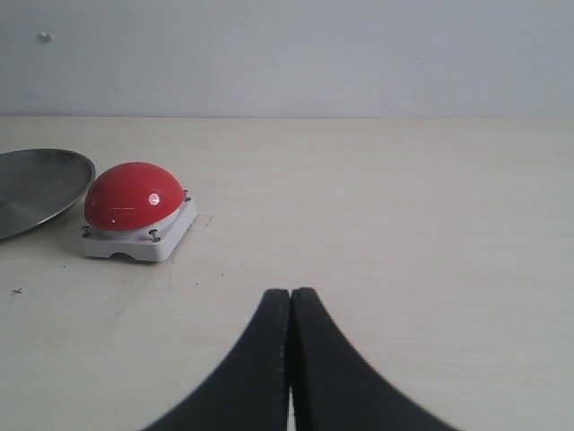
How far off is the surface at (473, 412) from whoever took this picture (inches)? Roughly 11.0 in.
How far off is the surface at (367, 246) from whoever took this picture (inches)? Roughly 16.6 in.
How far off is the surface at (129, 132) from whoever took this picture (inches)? Roughly 26.4 in.
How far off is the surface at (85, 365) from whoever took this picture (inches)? Roughly 12.7 in.
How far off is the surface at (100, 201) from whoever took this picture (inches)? Roughly 15.8 in.
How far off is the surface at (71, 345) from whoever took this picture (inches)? Roughly 13.3 in.
